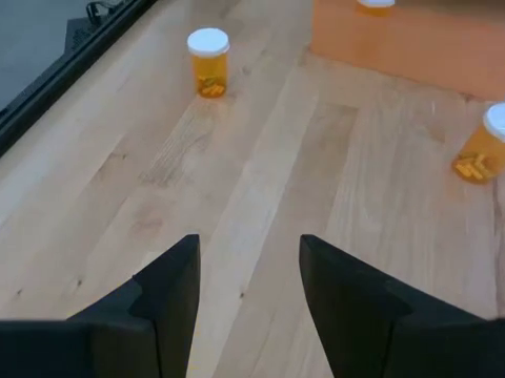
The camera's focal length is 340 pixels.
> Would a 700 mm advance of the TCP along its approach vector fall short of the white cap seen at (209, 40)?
nope
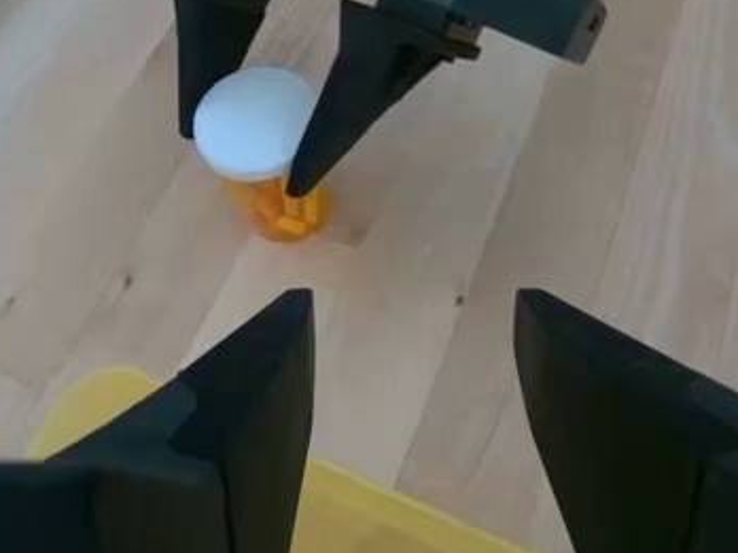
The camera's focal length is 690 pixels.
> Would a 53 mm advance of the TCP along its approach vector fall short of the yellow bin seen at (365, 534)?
yep
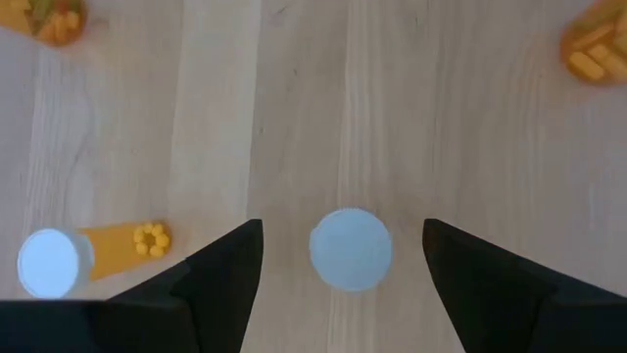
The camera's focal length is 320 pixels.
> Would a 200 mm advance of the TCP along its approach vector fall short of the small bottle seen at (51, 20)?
nope
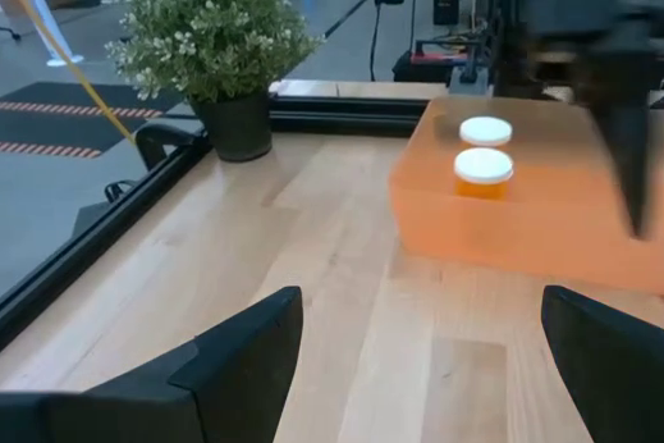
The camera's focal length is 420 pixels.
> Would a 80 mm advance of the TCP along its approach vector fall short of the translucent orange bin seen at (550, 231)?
yep
